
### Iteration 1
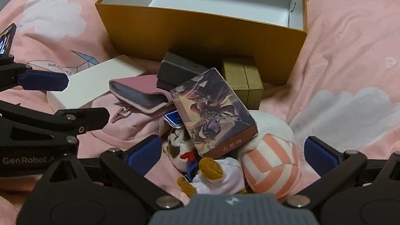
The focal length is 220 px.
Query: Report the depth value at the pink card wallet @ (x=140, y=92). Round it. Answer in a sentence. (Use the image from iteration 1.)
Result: Measured from the camera, the pink card wallet @ (x=140, y=92) is 10 in away.

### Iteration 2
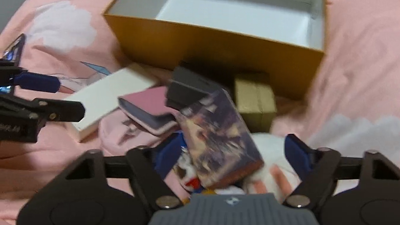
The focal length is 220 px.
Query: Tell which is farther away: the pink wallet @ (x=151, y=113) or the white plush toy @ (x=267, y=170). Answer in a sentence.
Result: In terms of distance to the camera, between the pink wallet @ (x=151, y=113) and the white plush toy @ (x=267, y=170) the larger belongs to the pink wallet.
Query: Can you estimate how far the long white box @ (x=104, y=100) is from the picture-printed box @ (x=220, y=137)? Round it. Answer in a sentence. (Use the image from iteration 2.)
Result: As the crow flies, the picture-printed box @ (x=220, y=137) to the long white box @ (x=104, y=100) is 7 in.
